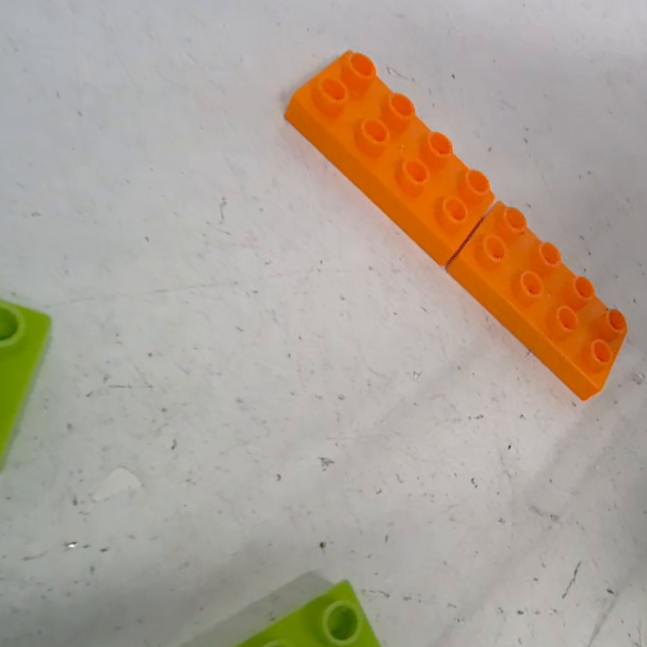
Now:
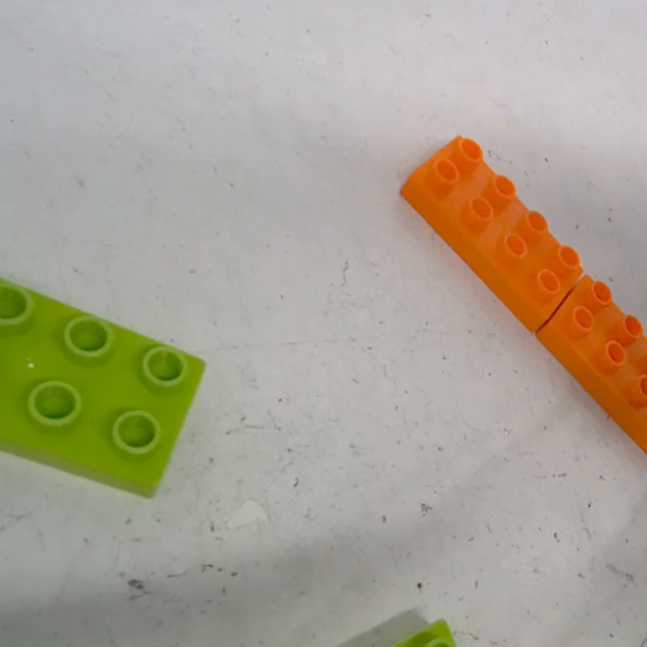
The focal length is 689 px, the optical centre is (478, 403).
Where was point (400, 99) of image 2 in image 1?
[283, 12]
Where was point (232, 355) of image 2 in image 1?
[88, 307]
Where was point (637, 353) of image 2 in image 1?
[556, 283]
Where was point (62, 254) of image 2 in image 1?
out of view
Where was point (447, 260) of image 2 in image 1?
[343, 191]
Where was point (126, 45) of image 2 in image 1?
out of view
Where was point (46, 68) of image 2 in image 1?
out of view
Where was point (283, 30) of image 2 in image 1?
out of view
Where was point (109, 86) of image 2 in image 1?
out of view
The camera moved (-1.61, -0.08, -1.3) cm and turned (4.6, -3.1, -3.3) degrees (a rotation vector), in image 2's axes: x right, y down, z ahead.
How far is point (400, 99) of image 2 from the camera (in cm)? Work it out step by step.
Same point in image 1: (283, 12)
Lens distortion: small, but non-square pixels can throw off triangulation
Depth ≈ 24.6 cm
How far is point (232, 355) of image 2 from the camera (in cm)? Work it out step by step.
Same point in image 1: (88, 307)
Lens distortion: small
Without the rotation = (88, 307) rotated by (-4.6, 3.1, 3.3) degrees = (143, 344)
Disparity in x = 143 - 232 = -89 px
Pixels from centre = 143 - 478 = -335 px
Depth = (focal length × move right - pixels from centre × move ahead) / disparity = (689 × (-1.61) - (-335) × (-1.3)) / (-89) = (-1109.29 - 435.5) / (-89) = -1544.79 / (-89) = 17.4 cm
